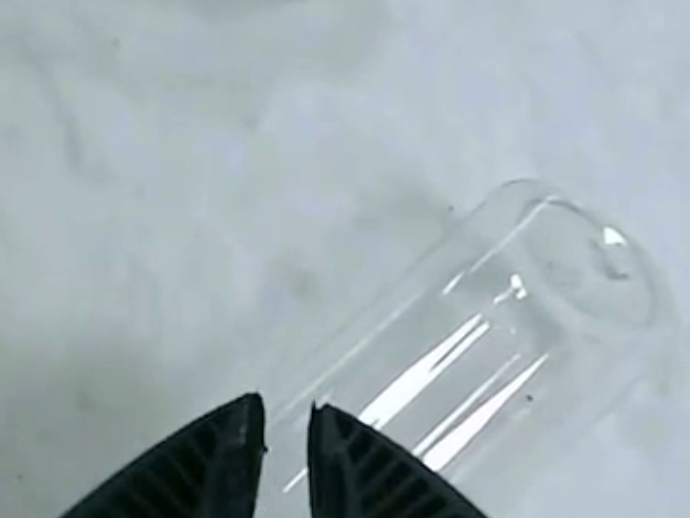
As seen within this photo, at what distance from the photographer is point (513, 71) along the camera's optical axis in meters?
0.20

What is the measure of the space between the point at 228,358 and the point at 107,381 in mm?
24

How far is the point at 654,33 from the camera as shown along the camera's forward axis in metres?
0.20

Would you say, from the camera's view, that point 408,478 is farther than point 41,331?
No

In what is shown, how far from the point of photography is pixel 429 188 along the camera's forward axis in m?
0.19

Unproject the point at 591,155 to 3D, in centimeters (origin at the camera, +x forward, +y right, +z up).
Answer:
(19.3, 5.3, 2.2)

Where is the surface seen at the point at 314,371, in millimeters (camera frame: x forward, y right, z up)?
(172, -6, -23)

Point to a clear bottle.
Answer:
(484, 358)

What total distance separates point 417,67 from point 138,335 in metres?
0.08

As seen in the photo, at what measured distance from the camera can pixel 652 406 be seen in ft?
0.59

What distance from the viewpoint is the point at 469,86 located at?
0.633ft

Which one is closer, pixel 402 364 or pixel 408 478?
pixel 408 478

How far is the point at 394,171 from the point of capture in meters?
0.19

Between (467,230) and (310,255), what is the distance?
0.110ft

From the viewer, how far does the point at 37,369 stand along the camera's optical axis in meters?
0.17

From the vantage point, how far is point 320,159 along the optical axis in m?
0.18

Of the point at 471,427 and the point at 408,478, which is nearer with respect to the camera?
the point at 408,478
